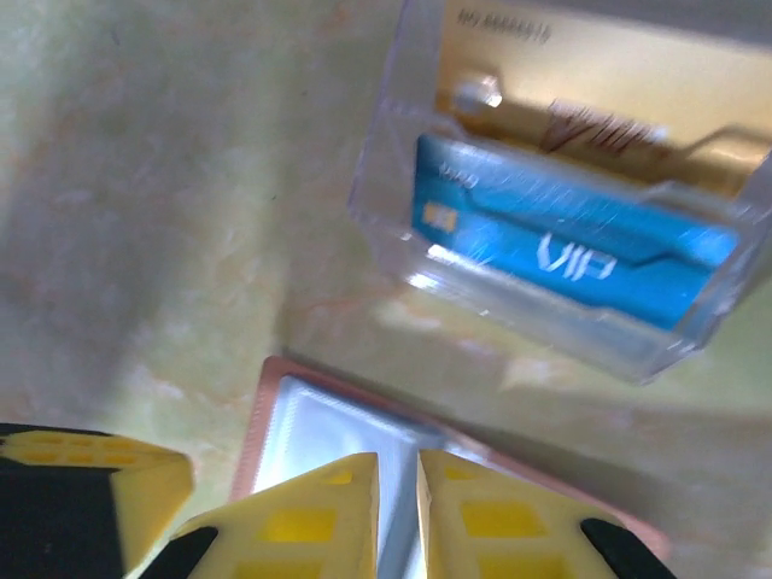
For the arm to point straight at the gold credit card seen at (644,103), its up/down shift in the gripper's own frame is 66 mm up.
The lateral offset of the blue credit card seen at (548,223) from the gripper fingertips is 43 mm right.
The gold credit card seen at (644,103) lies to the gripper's right.
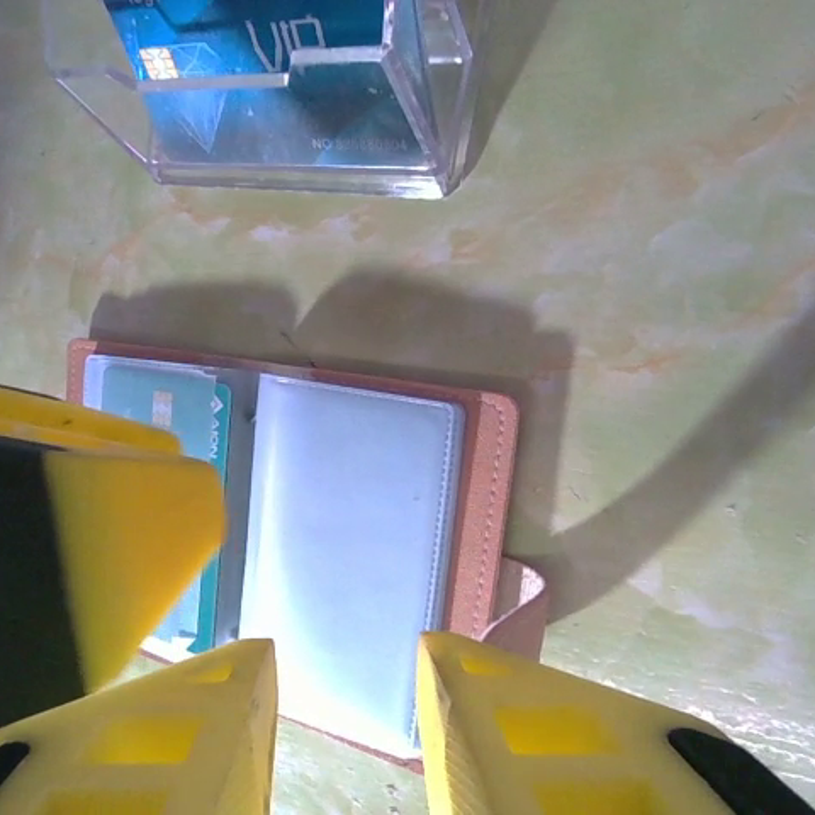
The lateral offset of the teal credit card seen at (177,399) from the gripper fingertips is 50 mm left.
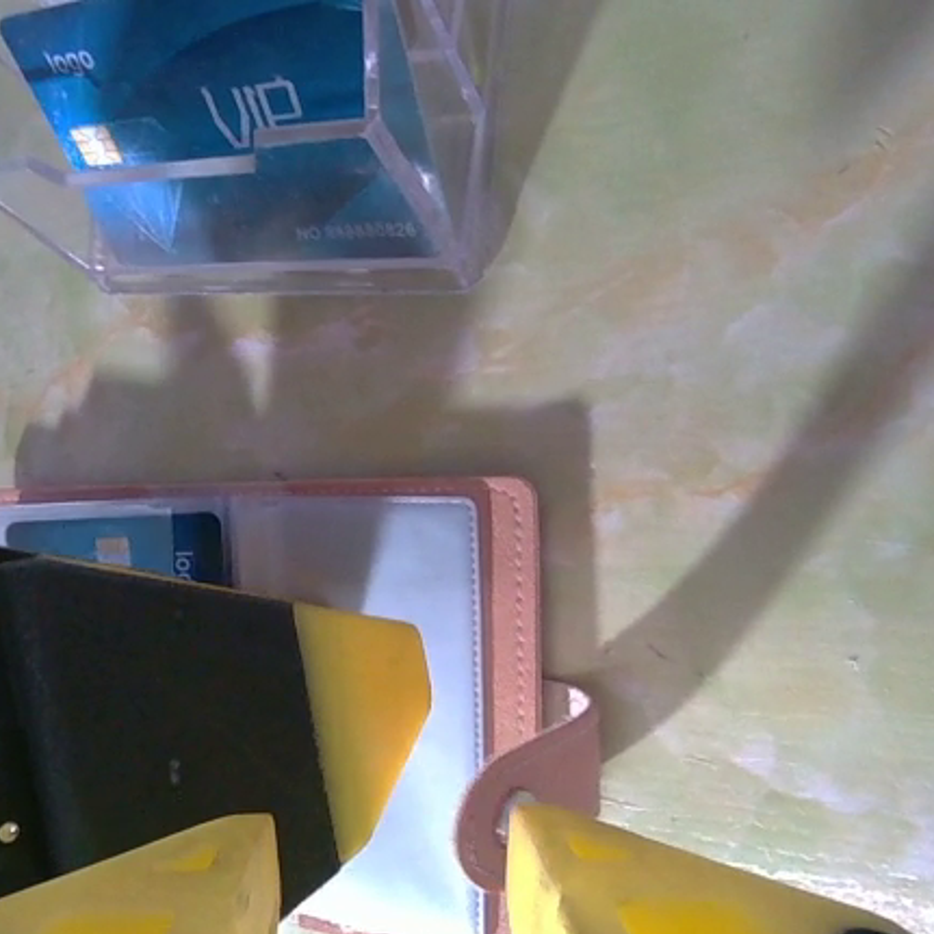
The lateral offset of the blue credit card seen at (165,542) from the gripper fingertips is 51 mm left.
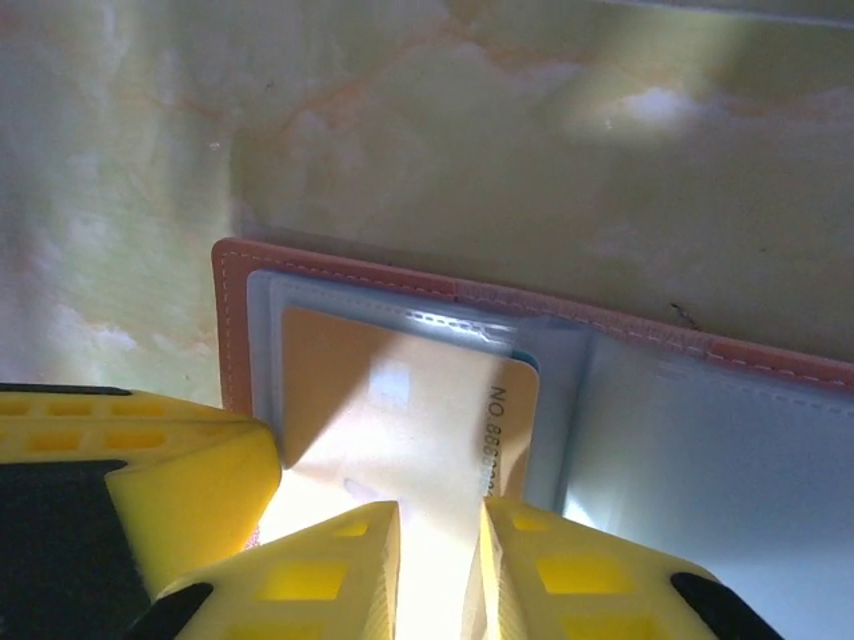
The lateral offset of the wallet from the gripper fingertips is 41 mm right.
